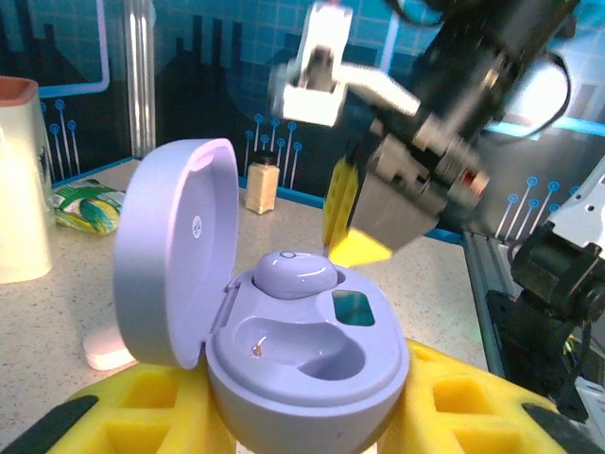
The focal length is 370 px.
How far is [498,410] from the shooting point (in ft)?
0.195

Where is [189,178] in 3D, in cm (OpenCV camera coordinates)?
(-2.3, -1.0, 7.5)

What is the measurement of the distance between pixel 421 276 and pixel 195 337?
1.730ft

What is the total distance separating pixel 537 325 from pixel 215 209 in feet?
1.448

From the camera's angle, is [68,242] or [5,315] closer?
[5,315]

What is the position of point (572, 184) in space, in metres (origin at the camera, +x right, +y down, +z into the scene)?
(0.475, -0.073, 0.640)

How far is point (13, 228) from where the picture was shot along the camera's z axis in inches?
15.23

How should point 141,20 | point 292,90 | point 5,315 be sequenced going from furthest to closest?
point 141,20
point 5,315
point 292,90

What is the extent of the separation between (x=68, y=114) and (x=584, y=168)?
3.018 ft

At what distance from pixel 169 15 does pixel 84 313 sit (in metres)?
0.617

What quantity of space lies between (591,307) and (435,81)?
300 millimetres

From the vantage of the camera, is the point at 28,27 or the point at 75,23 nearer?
the point at 28,27

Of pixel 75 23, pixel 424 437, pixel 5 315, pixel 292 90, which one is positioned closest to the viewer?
pixel 424 437

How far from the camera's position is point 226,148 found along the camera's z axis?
0.082 metres

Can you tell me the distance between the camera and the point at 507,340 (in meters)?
0.440

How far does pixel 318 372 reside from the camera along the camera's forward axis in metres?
0.068

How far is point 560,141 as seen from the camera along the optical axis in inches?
24.44

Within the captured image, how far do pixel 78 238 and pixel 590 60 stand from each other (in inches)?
31.97

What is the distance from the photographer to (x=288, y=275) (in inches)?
3.24

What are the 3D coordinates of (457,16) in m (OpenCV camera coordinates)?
(0.086, -0.117, 0.204)

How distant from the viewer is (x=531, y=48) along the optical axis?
0.197 meters

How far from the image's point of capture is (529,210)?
0.677m

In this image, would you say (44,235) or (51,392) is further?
(44,235)
